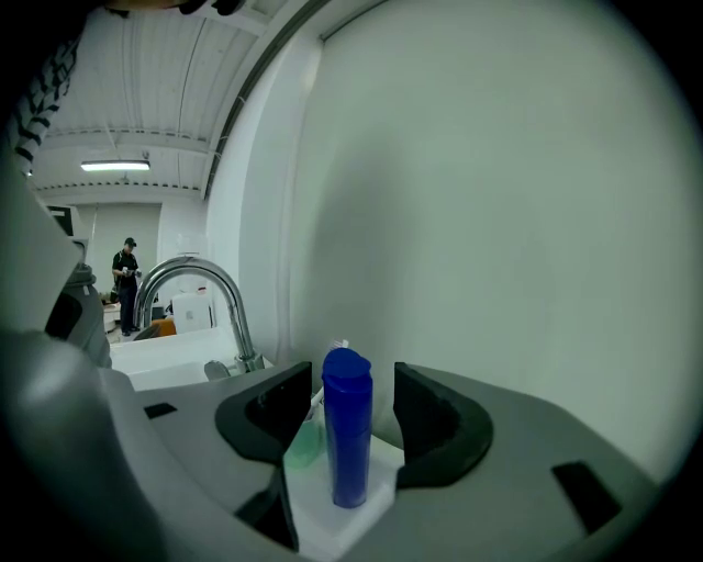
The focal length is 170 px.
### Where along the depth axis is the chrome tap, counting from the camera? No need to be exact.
20 cm.

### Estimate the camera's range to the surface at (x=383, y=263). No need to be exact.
30 cm.

